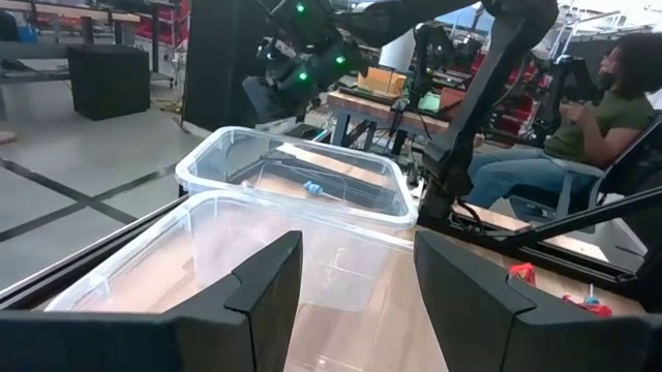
The spot at [560, 119] is at a depth of 1.7 m.
Looking through the camera, the spot at [13, 198] is about 1.8 m away.
Out of the spot at [241, 277] and the spot at [90, 65], the one further from the camera is the spot at [90, 65].
Measured from the camera, the farther of the spot at [335, 318] and the spot at [33, 184] is the spot at [33, 184].
The spot at [168, 16] is at a depth of 4.3 m.
